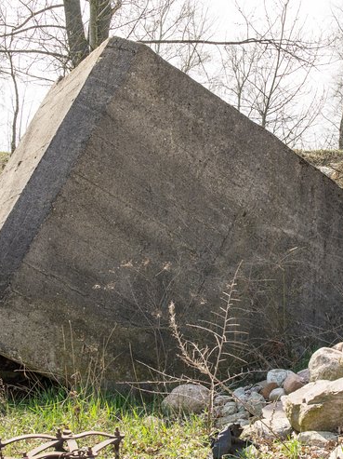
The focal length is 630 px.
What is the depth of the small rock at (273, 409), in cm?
377.7
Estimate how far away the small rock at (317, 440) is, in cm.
319.9
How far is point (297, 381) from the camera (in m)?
4.00
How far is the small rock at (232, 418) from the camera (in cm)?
381.4
